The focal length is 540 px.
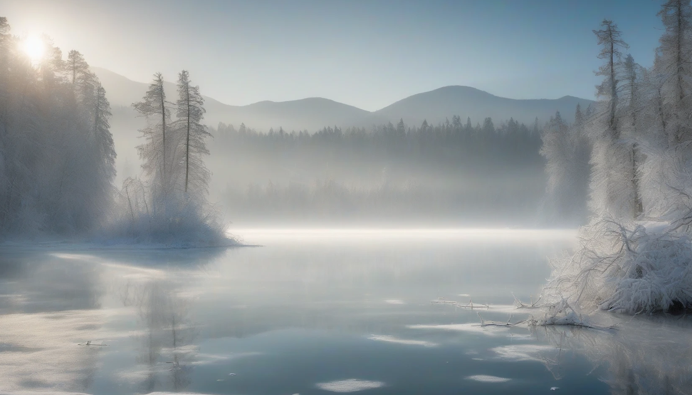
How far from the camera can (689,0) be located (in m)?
27.4

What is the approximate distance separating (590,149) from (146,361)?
212 ft

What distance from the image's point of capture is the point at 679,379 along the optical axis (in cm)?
648

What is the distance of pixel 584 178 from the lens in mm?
61695

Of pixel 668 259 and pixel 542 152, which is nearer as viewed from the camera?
pixel 668 259

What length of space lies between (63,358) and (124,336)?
145 centimetres

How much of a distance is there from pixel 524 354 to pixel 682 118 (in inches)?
902

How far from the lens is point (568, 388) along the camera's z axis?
6.20 m

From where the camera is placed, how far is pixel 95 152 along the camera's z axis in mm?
41487

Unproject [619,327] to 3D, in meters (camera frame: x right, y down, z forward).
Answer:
(4.97, 2.37, 9.82)

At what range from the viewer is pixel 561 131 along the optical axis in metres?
63.2

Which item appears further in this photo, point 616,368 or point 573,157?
point 573,157

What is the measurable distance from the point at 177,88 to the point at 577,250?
1352 inches

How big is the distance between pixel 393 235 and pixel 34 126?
30190 mm

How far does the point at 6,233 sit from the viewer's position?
34689 millimetres

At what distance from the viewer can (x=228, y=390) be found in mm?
6189

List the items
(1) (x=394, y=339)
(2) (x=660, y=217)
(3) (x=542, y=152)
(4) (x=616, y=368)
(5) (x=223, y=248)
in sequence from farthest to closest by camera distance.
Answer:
1. (3) (x=542, y=152)
2. (5) (x=223, y=248)
3. (2) (x=660, y=217)
4. (1) (x=394, y=339)
5. (4) (x=616, y=368)

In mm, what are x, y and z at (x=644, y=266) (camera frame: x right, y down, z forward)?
(6351, 1468, 11467)

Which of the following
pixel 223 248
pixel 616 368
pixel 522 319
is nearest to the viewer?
pixel 616 368

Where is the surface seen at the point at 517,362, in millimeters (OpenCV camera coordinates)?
(2367, 2280, 7434)

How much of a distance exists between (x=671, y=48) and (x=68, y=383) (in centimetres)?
3130

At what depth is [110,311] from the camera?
11.6 meters
